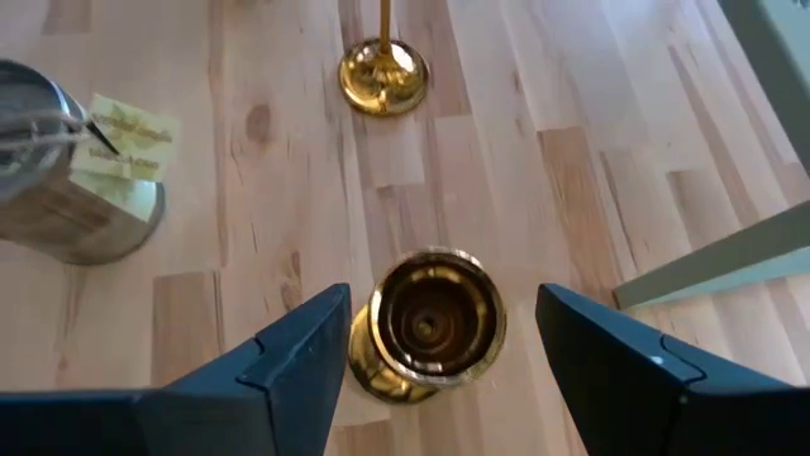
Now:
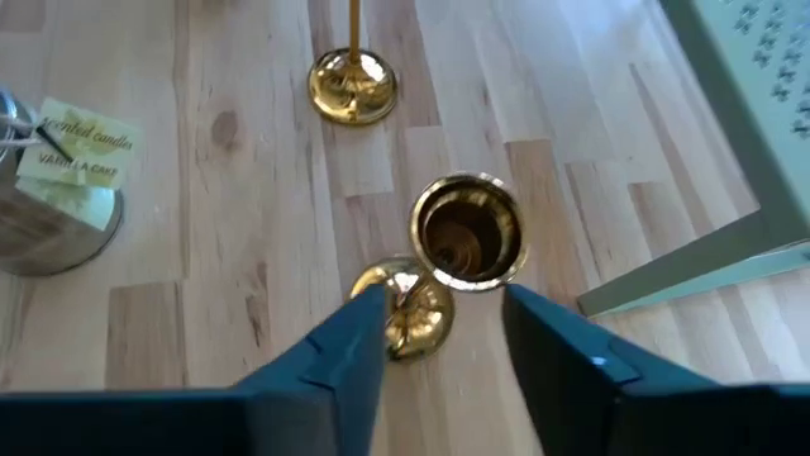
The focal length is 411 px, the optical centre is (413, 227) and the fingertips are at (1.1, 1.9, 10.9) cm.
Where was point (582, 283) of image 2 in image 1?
[618, 275]
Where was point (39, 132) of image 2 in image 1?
[89, 127]
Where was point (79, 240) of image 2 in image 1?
[125, 230]
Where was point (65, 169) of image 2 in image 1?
[112, 162]
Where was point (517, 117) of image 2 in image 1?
[549, 105]
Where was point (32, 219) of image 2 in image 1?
[83, 211]
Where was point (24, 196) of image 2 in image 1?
[77, 189]
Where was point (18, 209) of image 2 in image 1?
[71, 201]
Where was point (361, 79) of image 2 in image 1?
[391, 69]
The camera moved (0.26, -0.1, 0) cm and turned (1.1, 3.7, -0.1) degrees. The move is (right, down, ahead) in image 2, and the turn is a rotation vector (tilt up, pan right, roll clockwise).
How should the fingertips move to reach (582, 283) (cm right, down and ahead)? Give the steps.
In image 1: (618, 275)
Lens distortion: small
With the camera's turn undone = (618, 275) rotated by (-1.1, -3.7, 0.1) degrees = (586, 282)
Shift in x = 586 − 582 = 4 px, too small to triangulate
Estimated depth ≈ 28.2 cm
Right of the camera = (x − centre x) × depth ÷ focal length = (582 − 413) × 28.2 ÷ 411 = 11.6 cm
Down from the camera = (y − centre y) × depth ÷ focal length = (283 − 227) × 28.2 ÷ 411 = 3.8 cm
From the fingertips = (right, down, depth) − fingertips = (11.6, 3.8, 28.2) − (1.1, 1.9, 10.9) = (10.5, 1.9, 17.3) cm
Between the fingers? no
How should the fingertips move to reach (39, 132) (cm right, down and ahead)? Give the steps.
In image 1: (89, 127)
Lens distortion: small
With the camera's turn undone = (89, 127) rotated by (-1.1, -3.7, 0.1) degrees = (45, 129)
Shift in x = 45 − 39 = 6 px, too small to triangulate
Estimated depth ≈ 17.4 cm
Right of the camera ≈ -16.1 cm
Down from the camera ≈ -4.1 cm
From the fingertips = (right, down, depth) − fingertips = (-16.1, -4.1, 17.4) − (1.1, 1.9, 10.9) = (-17.2, -6.0, 6.5) cm
Between the fingers? no
